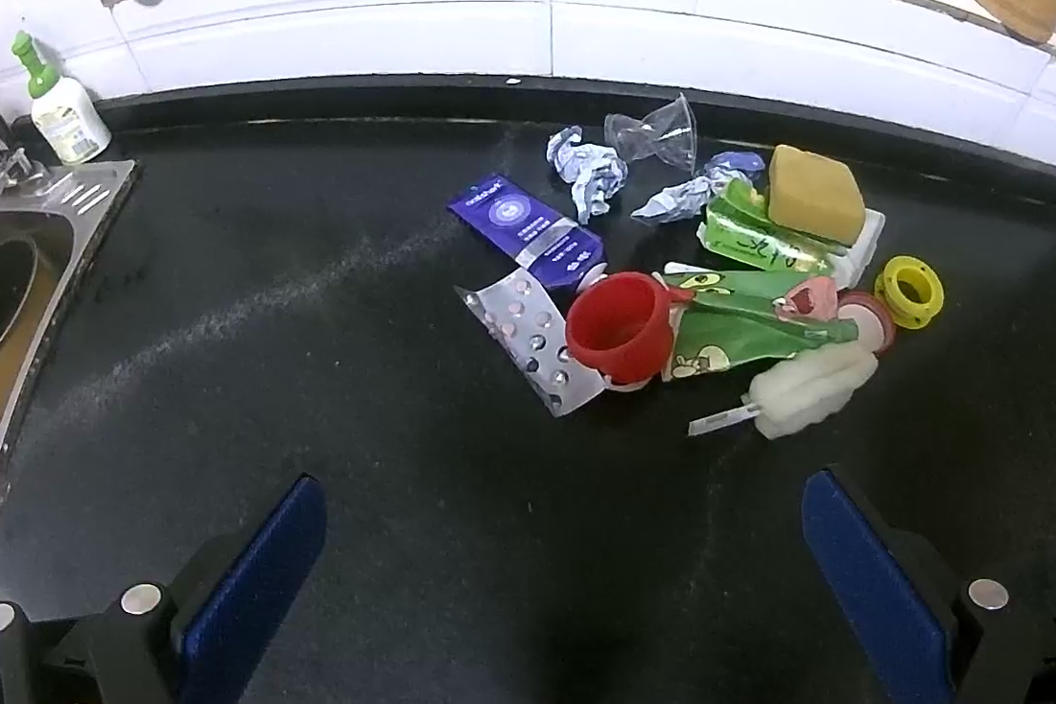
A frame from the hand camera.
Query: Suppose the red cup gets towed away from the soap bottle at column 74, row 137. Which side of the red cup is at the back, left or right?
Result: left
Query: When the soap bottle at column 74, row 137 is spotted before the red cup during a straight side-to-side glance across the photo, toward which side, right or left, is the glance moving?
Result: right
